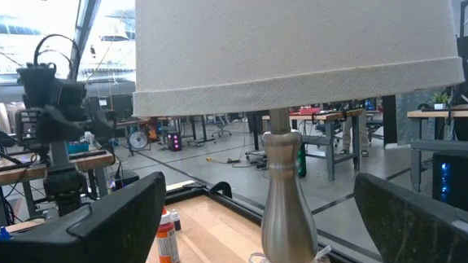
Which direction, up or down in its own view, must the hand go to point right at the bottle seen at <165, 235>? Answer in a sentence.
Answer: The answer is down.
The lamp stem seen at <289, 231> - up or down from the gripper axis in the wrist image? Answer in a sentence.
Answer: Go down to aim at the lamp stem seen at <289, 231>.
What's the left-right separation from the fingertips to the lamp stem seen at <289, 231>? Tell me briefly.
Answer: From here, 4.6 centimetres right.
How far forward until the jaws are level with the lamp stem seen at <289, 231>? Answer in a sentence.
Answer: That'd be 11.7 centimetres.
Am I to the right of the bottle seen at <165, 235>, meaning I should slide left? (Y/N)
Answer: Y
Tool tip moves 19 centimetres along its heading. Still short of the bottle seen at <165, 235> afterwards? (Y/N)
Answer: Y
